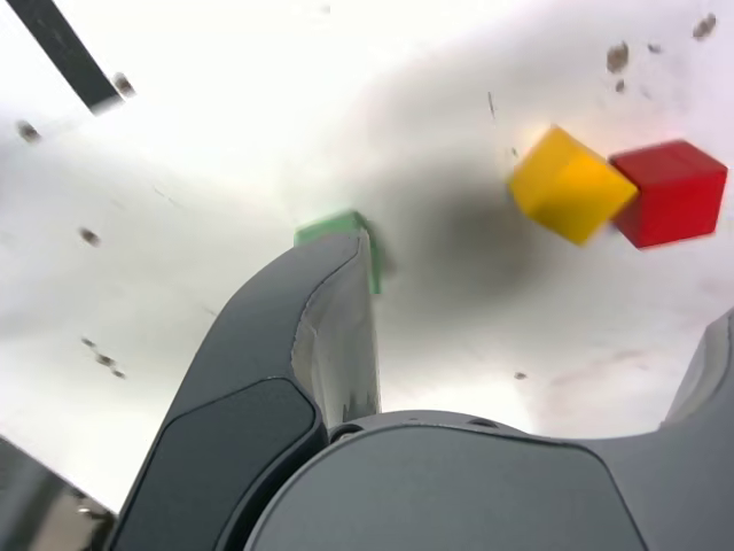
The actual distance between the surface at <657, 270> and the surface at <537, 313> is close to 8.3cm.
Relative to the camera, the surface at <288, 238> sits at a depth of 28.4cm.
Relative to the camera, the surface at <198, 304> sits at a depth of 31.7cm.
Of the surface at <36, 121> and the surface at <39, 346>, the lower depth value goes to the surface at <36, 121>.
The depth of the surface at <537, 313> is 32.2cm.
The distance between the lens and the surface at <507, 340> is 33.8cm.
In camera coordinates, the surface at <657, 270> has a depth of 29.9cm.
